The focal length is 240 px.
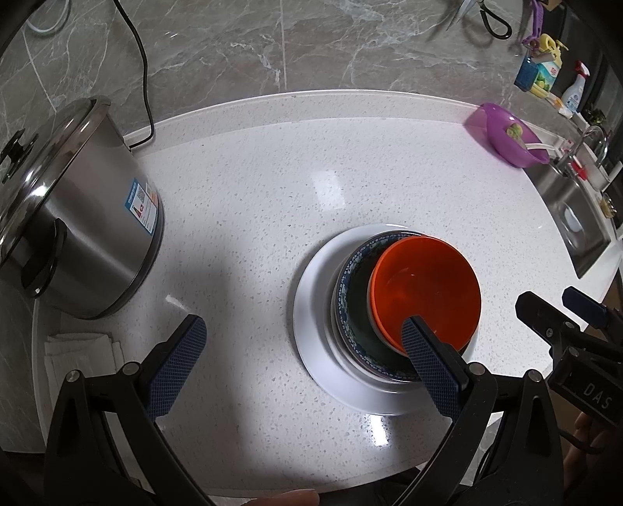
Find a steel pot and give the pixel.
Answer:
[78,217]

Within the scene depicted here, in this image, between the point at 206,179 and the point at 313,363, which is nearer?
the point at 313,363

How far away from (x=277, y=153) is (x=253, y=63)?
11.7cm

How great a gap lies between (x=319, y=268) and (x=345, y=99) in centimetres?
22.2

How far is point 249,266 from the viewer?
0.187 metres

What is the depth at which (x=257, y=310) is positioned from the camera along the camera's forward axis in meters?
0.173

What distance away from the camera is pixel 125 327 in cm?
16.2

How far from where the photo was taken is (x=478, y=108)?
252 millimetres

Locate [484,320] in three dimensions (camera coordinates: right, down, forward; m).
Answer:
(0.154, 0.056, 0.164)

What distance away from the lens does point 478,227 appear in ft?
0.668

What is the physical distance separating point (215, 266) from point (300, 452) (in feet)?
0.531

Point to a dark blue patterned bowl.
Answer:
[352, 311]

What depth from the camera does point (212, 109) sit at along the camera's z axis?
232mm

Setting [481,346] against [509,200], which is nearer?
[481,346]

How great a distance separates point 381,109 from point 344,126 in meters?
0.064

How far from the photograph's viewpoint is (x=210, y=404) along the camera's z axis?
0.142 metres

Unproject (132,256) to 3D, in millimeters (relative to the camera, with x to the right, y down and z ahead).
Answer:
(-150, -1, 162)

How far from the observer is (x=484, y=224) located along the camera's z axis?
0.206m

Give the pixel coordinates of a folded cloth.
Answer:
[78,350]

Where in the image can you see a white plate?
[315,331]

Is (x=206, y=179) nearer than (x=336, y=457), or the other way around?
(x=336, y=457)

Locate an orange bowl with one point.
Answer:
[426,288]
